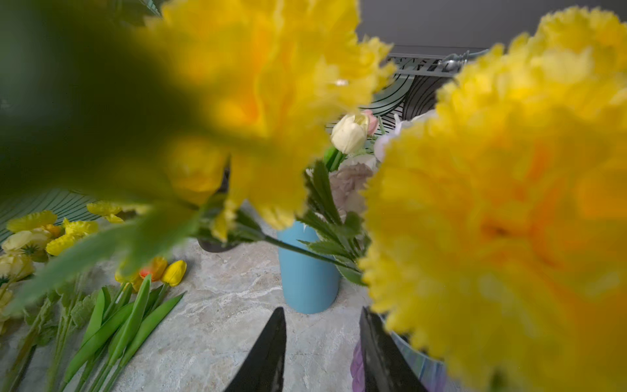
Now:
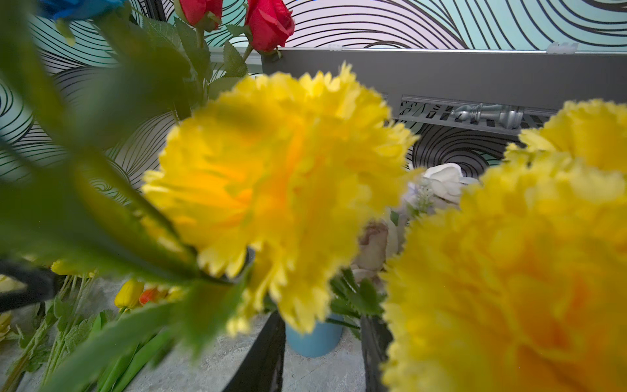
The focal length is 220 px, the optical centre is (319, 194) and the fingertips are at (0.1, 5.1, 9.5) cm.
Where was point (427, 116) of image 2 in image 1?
[415, 68]
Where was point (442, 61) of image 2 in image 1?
[429, 7]
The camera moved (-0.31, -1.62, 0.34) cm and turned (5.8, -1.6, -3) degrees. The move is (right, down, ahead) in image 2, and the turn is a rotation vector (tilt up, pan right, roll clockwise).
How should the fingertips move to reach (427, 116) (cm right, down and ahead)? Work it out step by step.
Match in image 1: (415, 68)
Lens distortion: small, but non-square pixels can throw off triangulation
Estimated depth ≈ 23.7 cm
Right of the camera ≈ 11.6 cm
Down from the camera ≈ -7.8 cm
Offset = (right, down, depth) − fingertips = (11.6, -7.8, 23.7) − (0.1, 5.1, 9.5) = (11.5, -12.9, 14.2) cm
Is that point where the fingertips would close? no
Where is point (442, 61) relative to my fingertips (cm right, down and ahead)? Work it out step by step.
Match in image 1: (429, 7)
Lens distortion: small, but non-square pixels can throw off triangulation
Estimated depth ≈ 20.6 cm
Right of the camera ≈ 11.6 cm
Down from the camera ≈ -11.6 cm
Offset = (right, down, depth) − fingertips = (11.6, -11.6, 20.6) − (0.1, 5.1, 9.5) = (11.5, -16.7, 11.1) cm
Is that point where the fingertips would close? no
